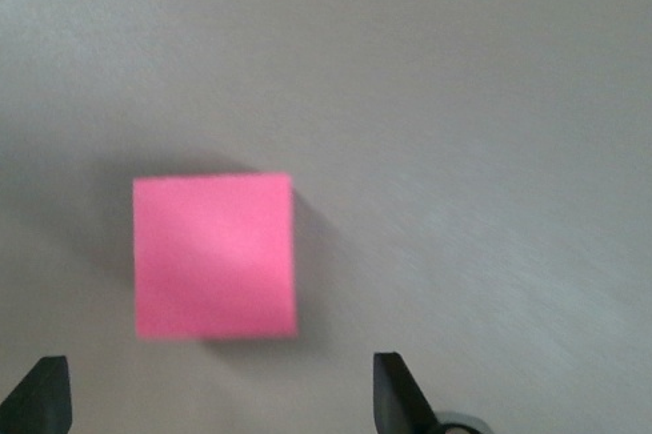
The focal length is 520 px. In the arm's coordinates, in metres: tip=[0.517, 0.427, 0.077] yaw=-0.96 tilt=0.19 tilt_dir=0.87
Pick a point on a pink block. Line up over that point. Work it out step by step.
Pink block: pixel (214, 233)
Spot straight below the gripper: (230, 340)
Gap right in the picture ≈ -0.006 m
Gap up in the picture ≈ 0.040 m
Picture right, in the arm's axes = (cos(yaw), sin(yaw)) = (cos(-0.96), sin(-0.96)) = (0.574, -0.819)
Picture up, in the arm's axes = (-sin(yaw), cos(yaw)) = (0.819, 0.574)
Move = gap right · picture right + gap up · picture up = -0.006 · (0.574, -0.819) + 0.040 · (0.819, 0.574) = (0.029, 0.028) m
New position = tip + move = (0.517, 0.427) + (0.029, 0.028) = (0.546, 0.455) m
Distance to move = √(0.029² + 0.028²) = 0.040 m
Already lined up (within 0.02 m)? 0.040 ≥ 0.02, so no
